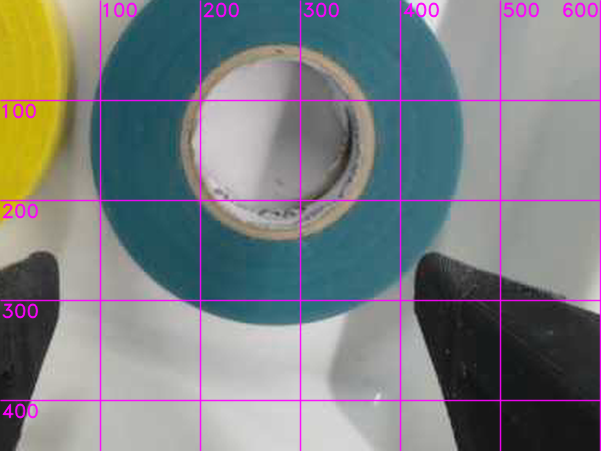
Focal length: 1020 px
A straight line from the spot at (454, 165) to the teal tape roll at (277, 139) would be 37 mm long.
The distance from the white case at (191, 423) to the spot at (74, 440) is 27 mm.
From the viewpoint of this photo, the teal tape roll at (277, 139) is 212 mm away.
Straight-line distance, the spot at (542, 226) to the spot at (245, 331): 65 mm.
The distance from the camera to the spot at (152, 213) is 194 mm.
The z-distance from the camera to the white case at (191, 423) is 204 mm.
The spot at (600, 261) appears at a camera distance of 181 mm.
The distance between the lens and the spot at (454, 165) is 198 mm.
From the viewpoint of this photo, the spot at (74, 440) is 186 mm away.
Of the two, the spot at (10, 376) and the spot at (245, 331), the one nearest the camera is the spot at (10, 376).
